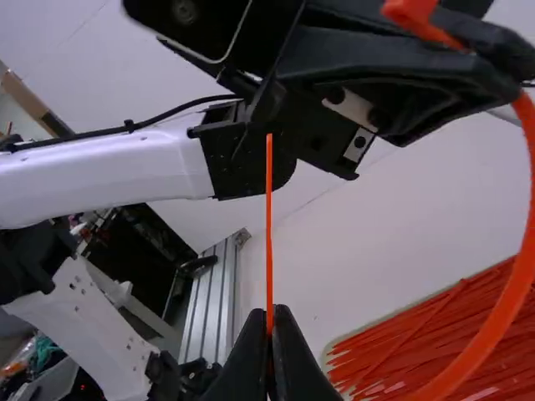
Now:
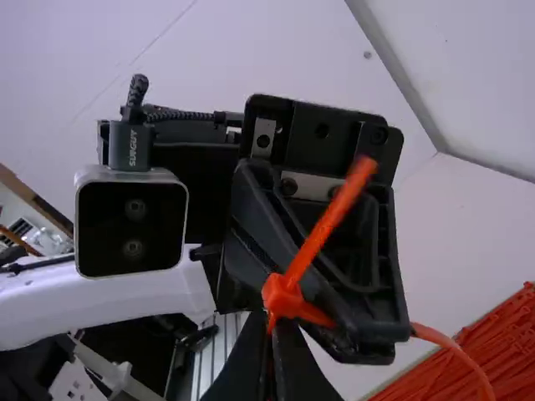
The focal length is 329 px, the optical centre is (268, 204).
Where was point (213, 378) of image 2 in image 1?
[209, 301]
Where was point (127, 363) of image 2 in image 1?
[128, 283]
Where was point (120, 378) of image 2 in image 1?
[121, 294]
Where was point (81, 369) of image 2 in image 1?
[83, 267]
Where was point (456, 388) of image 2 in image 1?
[443, 332]
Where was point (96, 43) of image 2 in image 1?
out of view
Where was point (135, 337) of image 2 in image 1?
[137, 262]
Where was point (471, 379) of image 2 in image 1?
[460, 326]
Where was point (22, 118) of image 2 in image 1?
[26, 15]
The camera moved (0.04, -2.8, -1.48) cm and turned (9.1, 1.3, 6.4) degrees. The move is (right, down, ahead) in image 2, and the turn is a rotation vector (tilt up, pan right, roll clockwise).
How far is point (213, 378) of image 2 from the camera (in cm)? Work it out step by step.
Match in image 1: (209, 301)
Lens distortion: small
With the camera's turn undone = (209, 301) rotated by (-9.1, -1.3, -6.4) degrees = (212, 369)
Shift in y = 369 - 378 = -9 px, too small to triangulate
Depth ≈ 69.4 cm
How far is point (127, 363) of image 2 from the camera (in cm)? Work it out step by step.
Match in image 1: (128, 283)
Lens distortion: small
With the camera's turn undone = (128, 283) rotated by (-9.1, -1.3, -6.4) degrees = (124, 359)
Shift in y = 359 - 363 = -4 px, too small to triangulate
Depth ≈ 102.8 cm
